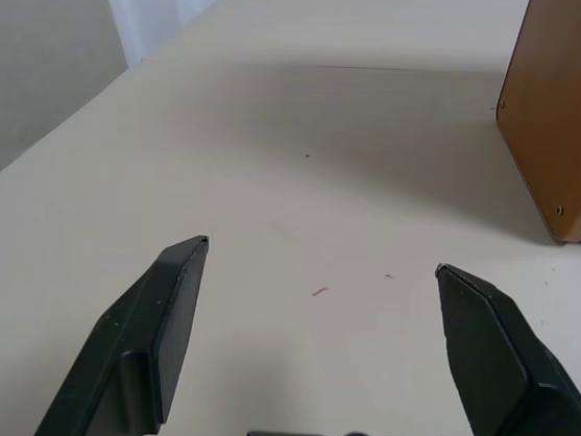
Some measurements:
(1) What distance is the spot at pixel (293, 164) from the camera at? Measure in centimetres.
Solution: 24.6 cm.
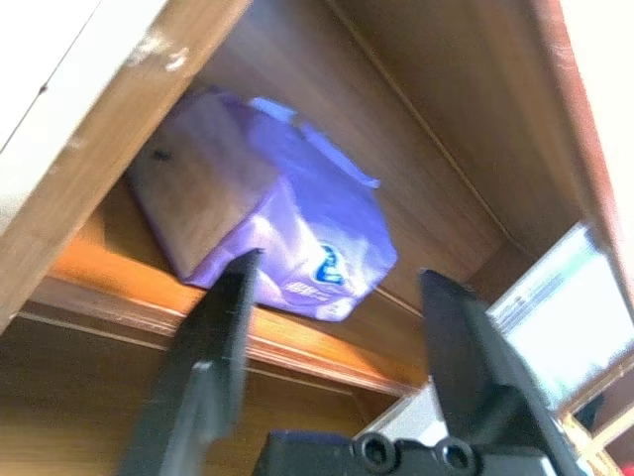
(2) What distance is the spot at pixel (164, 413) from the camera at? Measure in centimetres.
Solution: 6.8 cm.
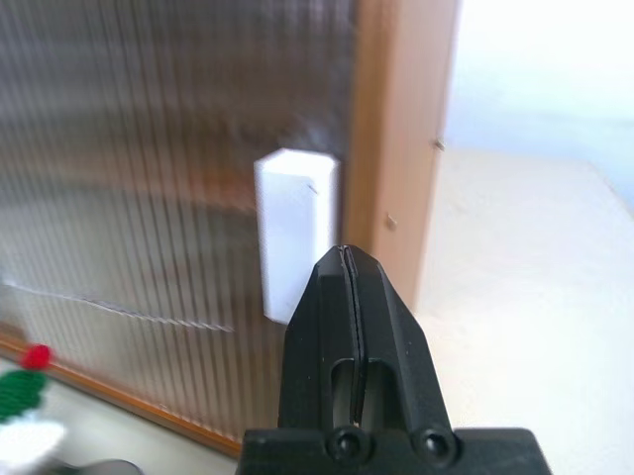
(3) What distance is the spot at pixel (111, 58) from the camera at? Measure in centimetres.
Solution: 12.3 cm.
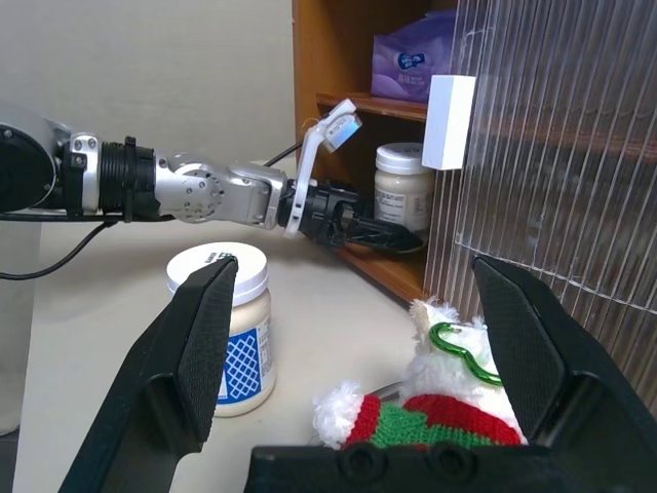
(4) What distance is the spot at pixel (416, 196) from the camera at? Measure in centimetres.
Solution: 35.9 cm.
